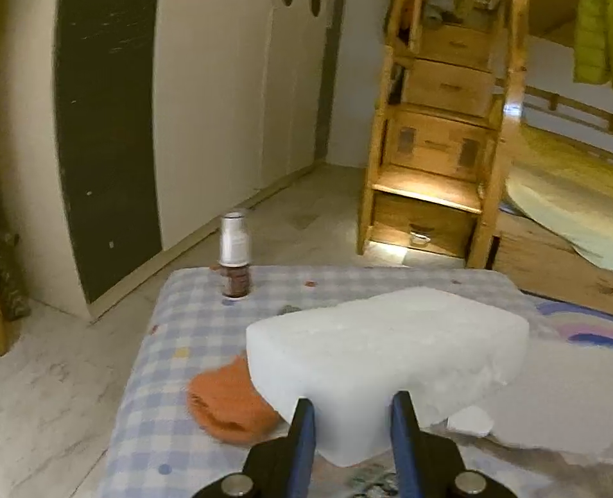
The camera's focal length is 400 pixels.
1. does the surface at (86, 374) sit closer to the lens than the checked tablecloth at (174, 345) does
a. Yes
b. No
b. No
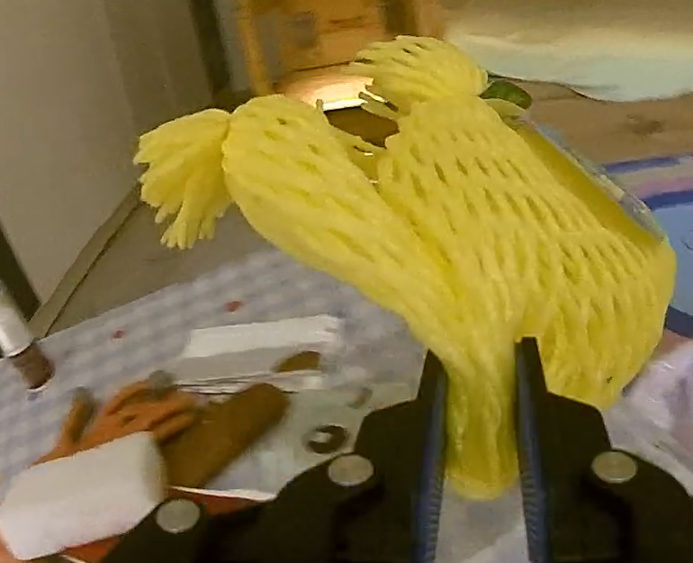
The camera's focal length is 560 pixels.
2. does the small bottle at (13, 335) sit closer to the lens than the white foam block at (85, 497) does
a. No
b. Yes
a. No
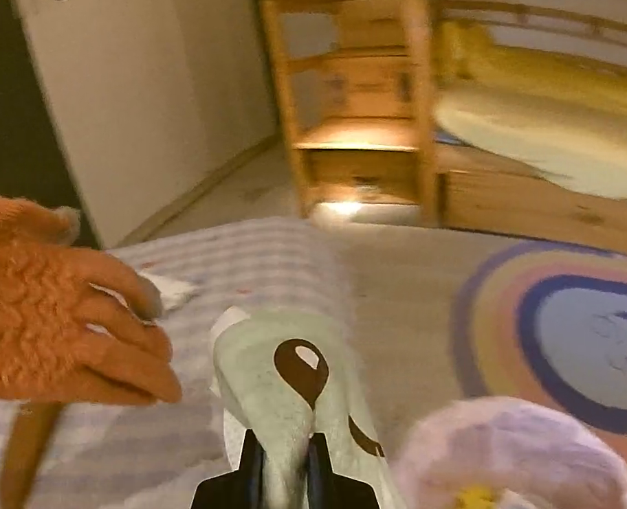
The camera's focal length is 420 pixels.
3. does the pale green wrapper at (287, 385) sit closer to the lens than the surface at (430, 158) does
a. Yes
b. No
a. Yes
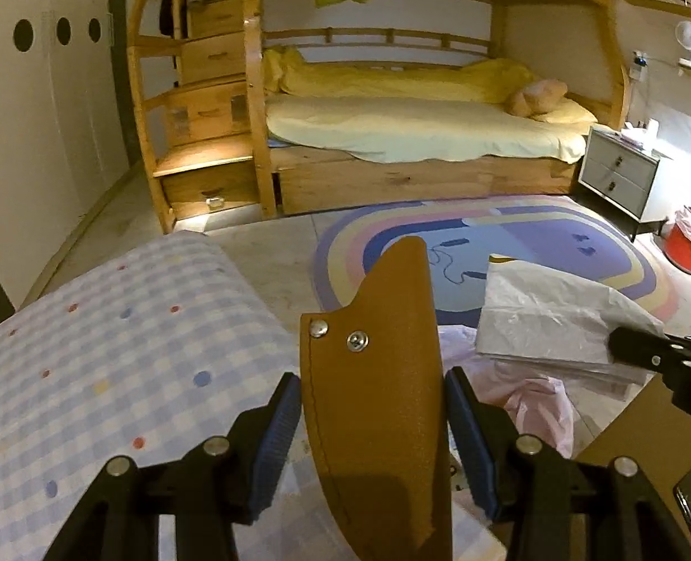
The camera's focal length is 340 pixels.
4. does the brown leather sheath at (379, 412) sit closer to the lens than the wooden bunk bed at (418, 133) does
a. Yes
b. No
a. Yes
